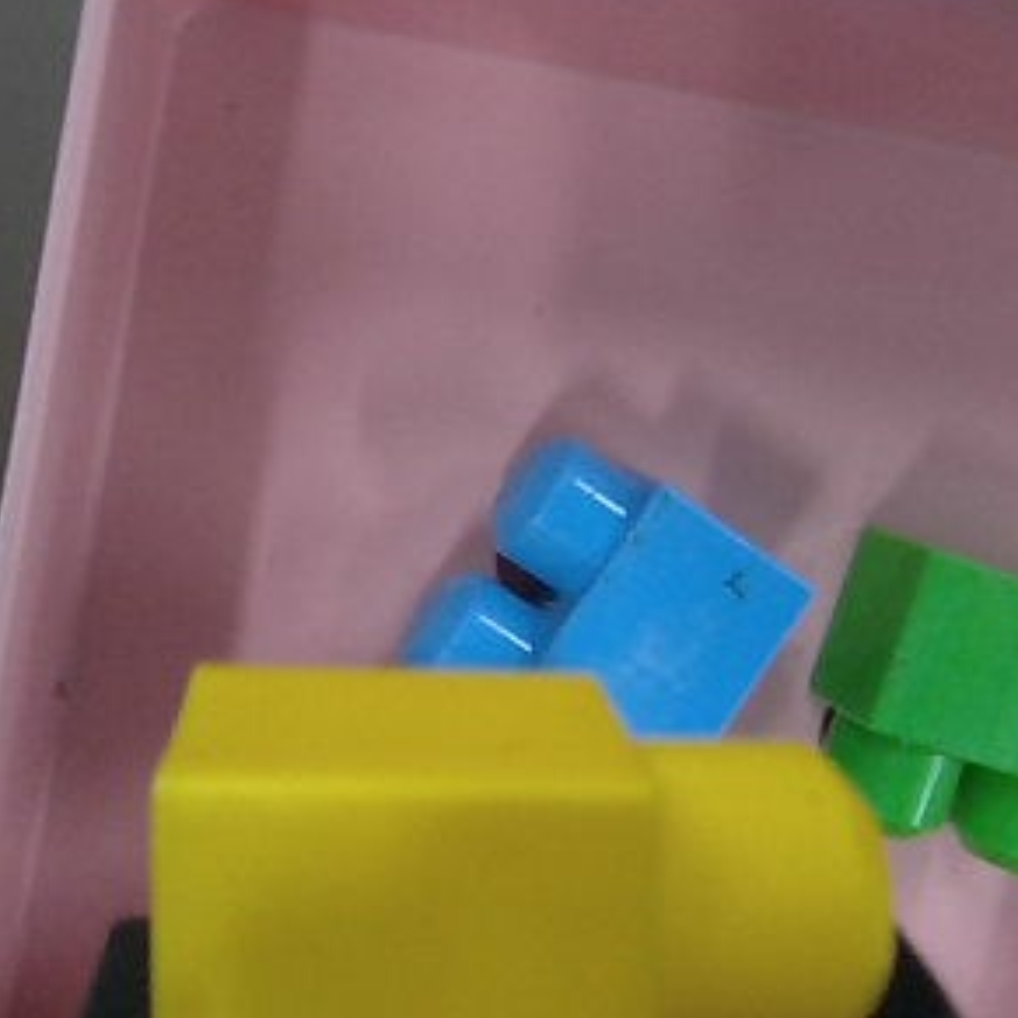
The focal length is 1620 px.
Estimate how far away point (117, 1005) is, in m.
0.135
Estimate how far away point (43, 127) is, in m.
0.323
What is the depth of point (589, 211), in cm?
33.6
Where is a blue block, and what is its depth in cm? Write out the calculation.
Pixel: (669, 610)
Edges: (498, 548), (742, 706)
Size in the image = sqrt((742 - 498)^2 + (706 - 548)^2) = 291 px
Real size: about 5.5 cm
Distance = focal length * real size / size in the image = 1620 * 5.5 / 291 = 30.6 cm
